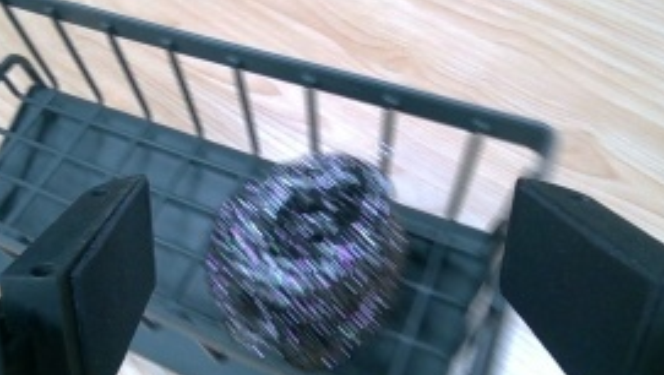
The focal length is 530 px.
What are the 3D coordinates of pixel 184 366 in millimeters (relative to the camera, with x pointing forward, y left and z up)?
(207, 59, -71)

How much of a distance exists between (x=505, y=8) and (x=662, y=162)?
12.6cm

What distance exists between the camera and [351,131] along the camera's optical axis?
0.28 m

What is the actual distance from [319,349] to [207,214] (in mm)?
97

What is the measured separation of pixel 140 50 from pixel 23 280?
0.938 ft

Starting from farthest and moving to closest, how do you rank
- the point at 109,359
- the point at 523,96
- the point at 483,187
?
the point at 523,96 → the point at 483,187 → the point at 109,359

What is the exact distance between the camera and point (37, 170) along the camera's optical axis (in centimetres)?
23.7

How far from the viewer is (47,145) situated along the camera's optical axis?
239 millimetres

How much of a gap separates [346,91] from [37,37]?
0.859 feet

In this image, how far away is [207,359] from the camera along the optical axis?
0.21m

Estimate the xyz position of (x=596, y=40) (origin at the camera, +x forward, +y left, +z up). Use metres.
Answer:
(0.313, -0.148, 0.083)

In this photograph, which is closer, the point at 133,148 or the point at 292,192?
the point at 292,192

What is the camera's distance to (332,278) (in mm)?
141

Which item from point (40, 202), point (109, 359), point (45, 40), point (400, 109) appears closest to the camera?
point (109, 359)

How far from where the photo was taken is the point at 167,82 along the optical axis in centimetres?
30.6

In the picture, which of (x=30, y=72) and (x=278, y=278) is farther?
(x=30, y=72)

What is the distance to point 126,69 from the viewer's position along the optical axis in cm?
20.5

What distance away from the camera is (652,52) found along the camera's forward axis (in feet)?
1.01

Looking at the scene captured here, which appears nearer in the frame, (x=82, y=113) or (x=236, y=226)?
(x=236, y=226)

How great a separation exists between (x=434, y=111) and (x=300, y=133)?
0.13 meters

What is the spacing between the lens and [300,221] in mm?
148

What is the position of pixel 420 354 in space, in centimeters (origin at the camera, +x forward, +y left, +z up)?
(19.4, -3.1, -6.0)

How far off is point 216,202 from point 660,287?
0.18 metres
